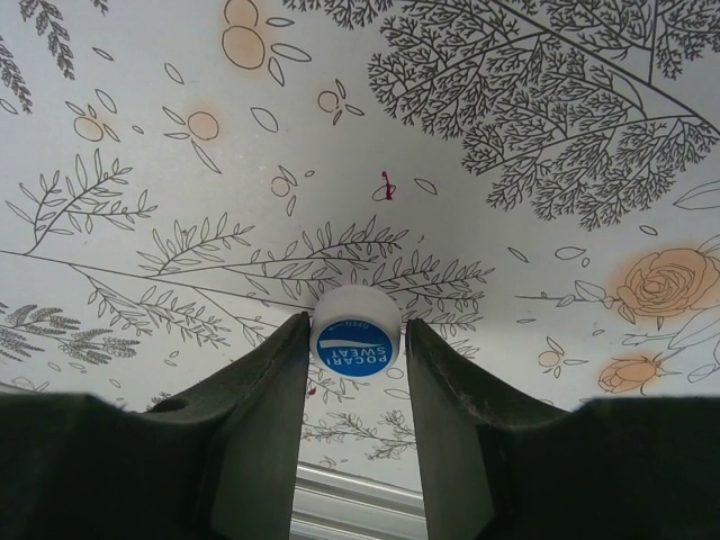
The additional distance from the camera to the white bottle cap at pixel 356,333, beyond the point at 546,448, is 9.2 cm.
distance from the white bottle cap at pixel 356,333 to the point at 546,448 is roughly 9.4 cm
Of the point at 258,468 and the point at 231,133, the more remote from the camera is the point at 231,133.
